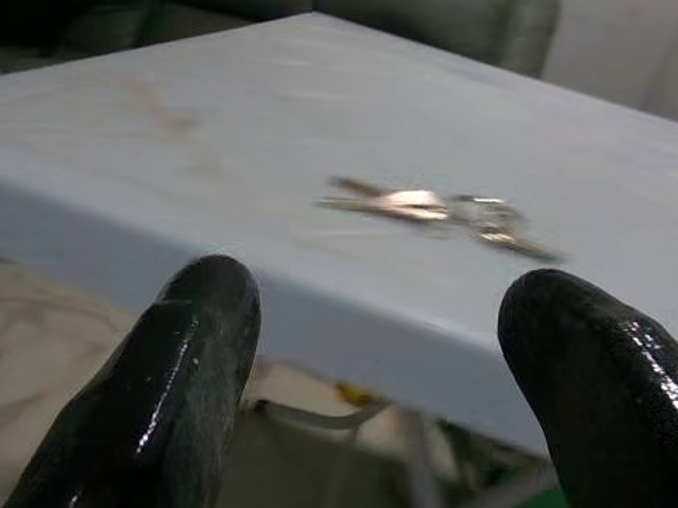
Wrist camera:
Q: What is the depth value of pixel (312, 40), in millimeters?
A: About 714 mm from the camera.
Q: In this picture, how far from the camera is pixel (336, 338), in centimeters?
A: Close to 22.1 cm.
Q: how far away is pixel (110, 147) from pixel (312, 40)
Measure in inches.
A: Close to 19.2 in.
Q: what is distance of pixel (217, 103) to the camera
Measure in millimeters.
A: 390 mm, roughly.
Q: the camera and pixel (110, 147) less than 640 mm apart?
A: Yes
